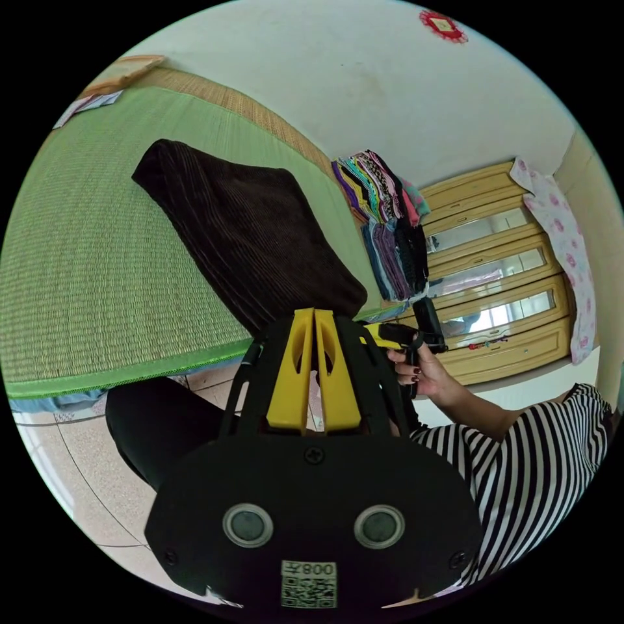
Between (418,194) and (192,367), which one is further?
(418,194)

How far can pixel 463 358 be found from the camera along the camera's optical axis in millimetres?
1380

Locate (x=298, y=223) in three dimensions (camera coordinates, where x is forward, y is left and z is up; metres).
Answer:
(0.355, 0.034, 0.203)

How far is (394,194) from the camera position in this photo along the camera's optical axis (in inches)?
31.10

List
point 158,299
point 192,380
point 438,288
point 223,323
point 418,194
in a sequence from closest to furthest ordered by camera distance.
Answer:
1. point 158,299
2. point 223,323
3. point 192,380
4. point 418,194
5. point 438,288

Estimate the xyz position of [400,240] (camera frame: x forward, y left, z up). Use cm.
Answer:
(113.5, -60.9, 55.4)

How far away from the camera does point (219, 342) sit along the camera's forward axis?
0.246m

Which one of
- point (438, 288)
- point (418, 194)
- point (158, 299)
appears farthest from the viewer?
point (438, 288)

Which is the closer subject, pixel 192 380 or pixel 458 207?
pixel 192 380

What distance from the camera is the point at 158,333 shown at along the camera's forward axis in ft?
0.587

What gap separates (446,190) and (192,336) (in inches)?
82.41

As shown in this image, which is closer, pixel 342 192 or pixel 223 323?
pixel 223 323

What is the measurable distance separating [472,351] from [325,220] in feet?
5.753

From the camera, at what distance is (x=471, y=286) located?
49.59 inches

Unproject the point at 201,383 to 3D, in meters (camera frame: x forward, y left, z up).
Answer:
(0.734, 0.539, -0.303)

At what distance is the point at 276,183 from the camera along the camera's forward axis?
352 mm

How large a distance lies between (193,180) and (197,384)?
0.828m

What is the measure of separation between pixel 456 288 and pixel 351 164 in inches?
53.04

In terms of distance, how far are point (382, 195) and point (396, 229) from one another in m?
0.403

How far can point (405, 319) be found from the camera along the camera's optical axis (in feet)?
5.869

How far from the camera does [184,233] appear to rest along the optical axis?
203mm

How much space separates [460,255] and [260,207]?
69.13 inches

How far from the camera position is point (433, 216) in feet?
4.307
